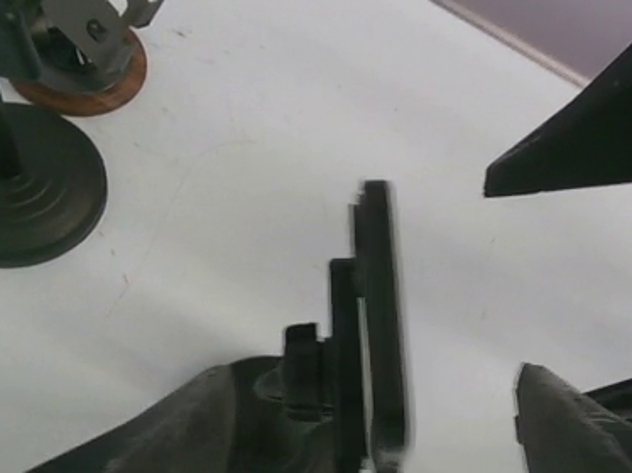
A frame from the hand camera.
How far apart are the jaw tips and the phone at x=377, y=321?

1.7 centimeters

